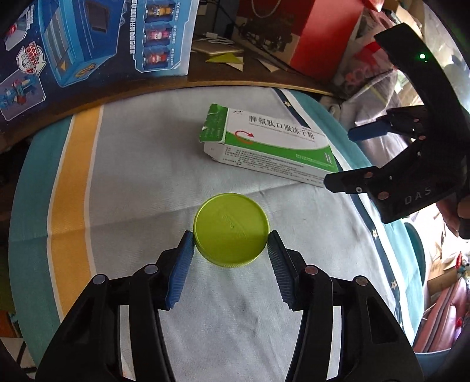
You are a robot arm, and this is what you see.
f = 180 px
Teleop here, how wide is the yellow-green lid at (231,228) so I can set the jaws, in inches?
2.0 inches
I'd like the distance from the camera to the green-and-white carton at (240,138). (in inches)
6.7 inches
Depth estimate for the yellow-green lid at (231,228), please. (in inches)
4.8 inches
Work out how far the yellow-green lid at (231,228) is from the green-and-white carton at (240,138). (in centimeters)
9.2 centimeters
